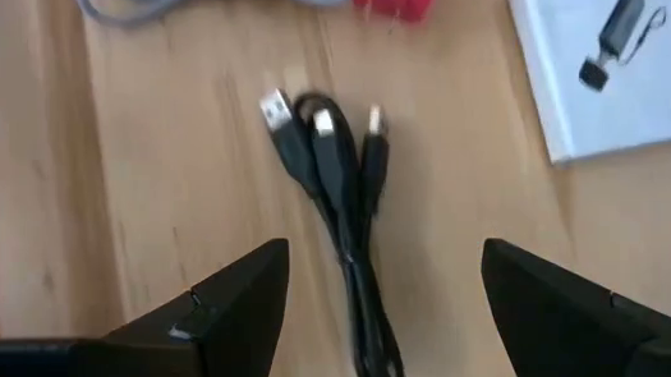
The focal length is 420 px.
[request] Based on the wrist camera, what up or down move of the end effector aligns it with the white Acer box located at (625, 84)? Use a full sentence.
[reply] The gripper's vertical error to the white Acer box located at (625, 84), expressed in its own frame, is 0.037 m up.
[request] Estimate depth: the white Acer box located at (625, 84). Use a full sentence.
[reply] The depth of the white Acer box located at (625, 84) is 0.183 m.
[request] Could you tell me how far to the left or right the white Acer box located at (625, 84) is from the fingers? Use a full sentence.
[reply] Relative to the jaws, the side-to-side position of the white Acer box located at (625, 84) is 0.109 m to the right.
